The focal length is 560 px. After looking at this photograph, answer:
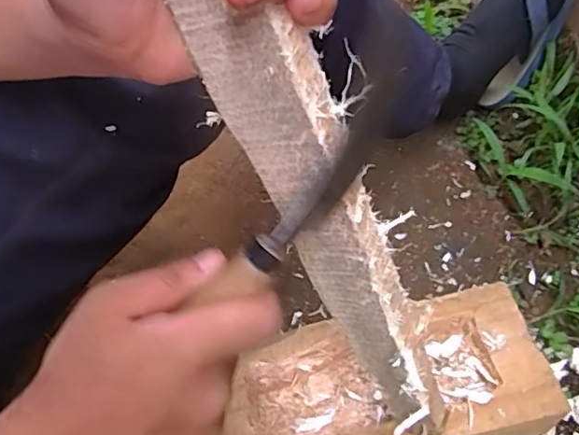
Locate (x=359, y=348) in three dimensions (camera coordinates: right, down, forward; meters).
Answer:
(0.043, 0.081, 0.341)

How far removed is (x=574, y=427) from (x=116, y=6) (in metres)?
0.47

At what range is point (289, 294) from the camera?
53.9 centimetres

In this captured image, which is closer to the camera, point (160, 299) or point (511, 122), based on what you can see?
point (160, 299)

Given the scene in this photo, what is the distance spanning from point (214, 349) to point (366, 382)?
0.25 meters

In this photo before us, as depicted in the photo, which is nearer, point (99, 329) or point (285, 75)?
point (285, 75)

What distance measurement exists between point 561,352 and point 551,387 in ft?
0.29

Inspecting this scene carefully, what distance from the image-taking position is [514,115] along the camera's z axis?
2.185ft

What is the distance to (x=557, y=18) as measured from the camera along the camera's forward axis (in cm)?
62.0

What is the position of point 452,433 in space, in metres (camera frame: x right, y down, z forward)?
(0.118, 0.157, 0.398)

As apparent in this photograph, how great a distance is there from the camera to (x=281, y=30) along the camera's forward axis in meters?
0.20

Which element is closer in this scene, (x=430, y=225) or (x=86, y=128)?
(x=86, y=128)

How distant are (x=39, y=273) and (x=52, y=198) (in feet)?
0.18

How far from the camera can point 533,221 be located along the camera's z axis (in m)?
0.58

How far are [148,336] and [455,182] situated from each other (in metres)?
0.48

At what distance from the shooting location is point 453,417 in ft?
1.33

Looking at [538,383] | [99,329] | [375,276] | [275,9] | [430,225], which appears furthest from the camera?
[430,225]

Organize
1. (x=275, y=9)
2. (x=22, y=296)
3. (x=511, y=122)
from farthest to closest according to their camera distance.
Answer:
(x=511, y=122) > (x=22, y=296) > (x=275, y=9)

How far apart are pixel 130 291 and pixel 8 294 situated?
0.14 meters

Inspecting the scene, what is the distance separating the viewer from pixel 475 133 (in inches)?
26.57

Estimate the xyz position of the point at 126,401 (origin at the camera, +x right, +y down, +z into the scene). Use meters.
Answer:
(-0.068, 0.077, 0.227)

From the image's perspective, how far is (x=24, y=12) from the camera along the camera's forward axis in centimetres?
22.9

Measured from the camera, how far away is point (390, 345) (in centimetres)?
32.2
